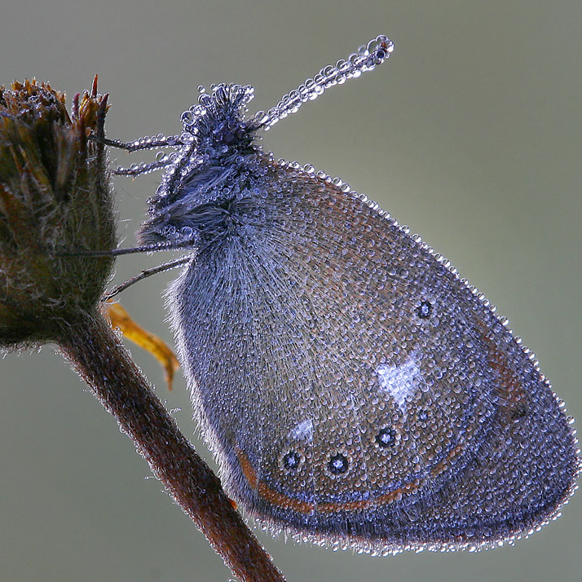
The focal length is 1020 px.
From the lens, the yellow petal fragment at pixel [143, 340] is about 1.8 in away.
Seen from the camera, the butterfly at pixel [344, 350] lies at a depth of 1.7 in.
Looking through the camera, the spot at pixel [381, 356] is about 1.7 in away.
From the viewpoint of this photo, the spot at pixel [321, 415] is 1.6 in away.
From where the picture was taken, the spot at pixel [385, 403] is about 1.6 in away.
